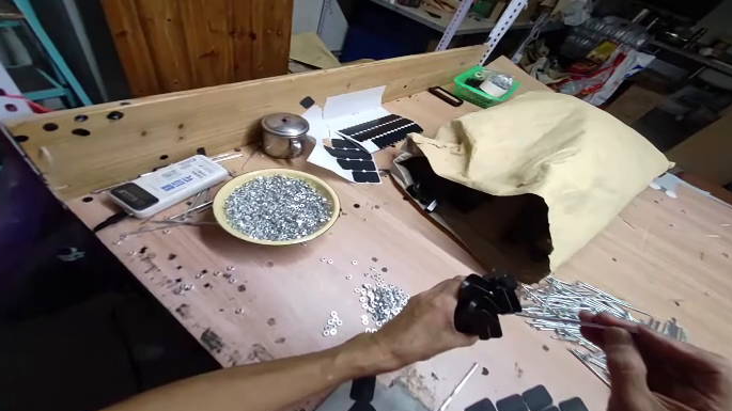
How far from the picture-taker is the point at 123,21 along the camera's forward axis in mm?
969

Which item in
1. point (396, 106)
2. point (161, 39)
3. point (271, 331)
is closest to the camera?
point (271, 331)

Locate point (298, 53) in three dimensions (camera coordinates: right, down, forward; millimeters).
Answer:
(-335, -1009, 1601)

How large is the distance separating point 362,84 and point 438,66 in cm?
33.8

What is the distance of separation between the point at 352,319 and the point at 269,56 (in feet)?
4.835

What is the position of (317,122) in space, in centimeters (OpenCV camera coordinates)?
(-10.5, -24.4, 73.2)

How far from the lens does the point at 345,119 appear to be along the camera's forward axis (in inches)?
30.98

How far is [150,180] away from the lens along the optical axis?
540 millimetres

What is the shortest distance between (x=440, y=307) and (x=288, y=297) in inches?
8.76

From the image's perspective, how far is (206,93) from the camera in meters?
0.500

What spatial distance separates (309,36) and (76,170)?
1.576 meters

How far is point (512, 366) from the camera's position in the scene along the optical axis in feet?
1.622

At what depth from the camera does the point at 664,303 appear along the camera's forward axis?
2.107ft

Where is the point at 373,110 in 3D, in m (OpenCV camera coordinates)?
(0.021, -0.332, 0.855)

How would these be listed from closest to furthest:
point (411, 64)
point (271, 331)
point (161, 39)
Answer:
point (271, 331) < point (411, 64) < point (161, 39)

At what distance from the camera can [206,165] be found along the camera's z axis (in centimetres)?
56.9

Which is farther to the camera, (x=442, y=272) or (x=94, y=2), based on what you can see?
(x=94, y=2)

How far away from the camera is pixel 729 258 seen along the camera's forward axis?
2.605 feet

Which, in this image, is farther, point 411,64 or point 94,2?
point 94,2

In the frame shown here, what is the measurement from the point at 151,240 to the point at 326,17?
6.896 feet

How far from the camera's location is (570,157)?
0.547 m

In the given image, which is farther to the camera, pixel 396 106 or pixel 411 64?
pixel 396 106

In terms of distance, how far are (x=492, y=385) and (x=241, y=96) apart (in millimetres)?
644
